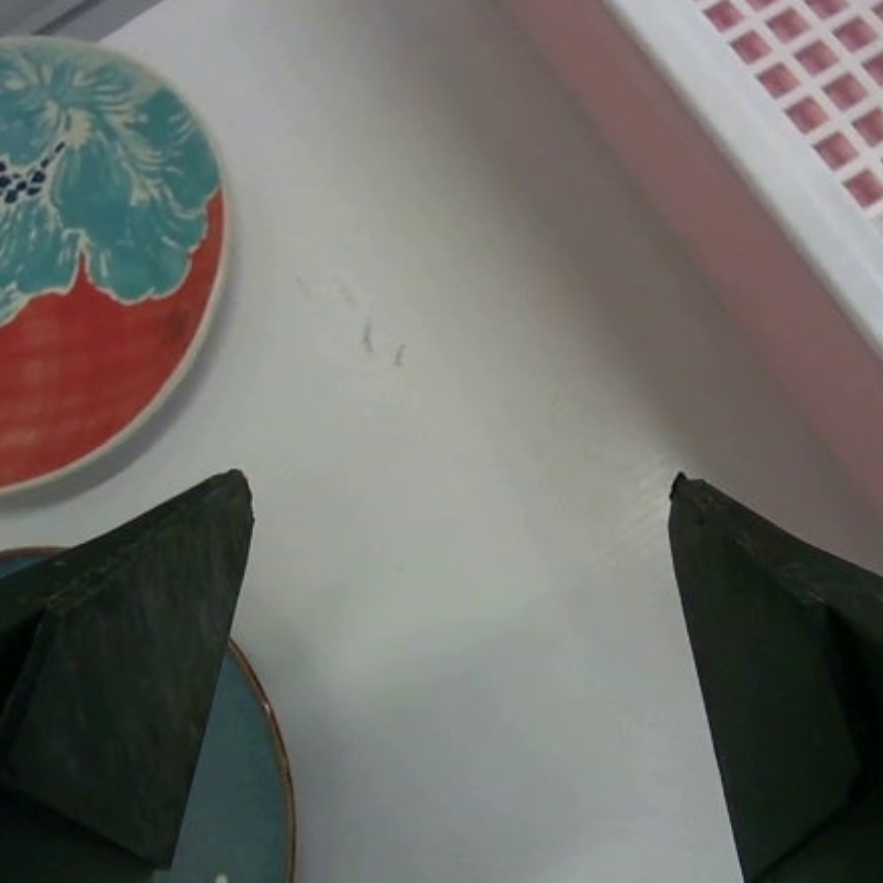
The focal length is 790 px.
If a curtain were drawn across the photo starting from the left edge, would the blue flower at (27,160) be hidden before the centre is?
Yes.
From the wrist camera's view, if the gripper slides left, is it moving toward or away from the blue flower at (27,160)?
Toward.
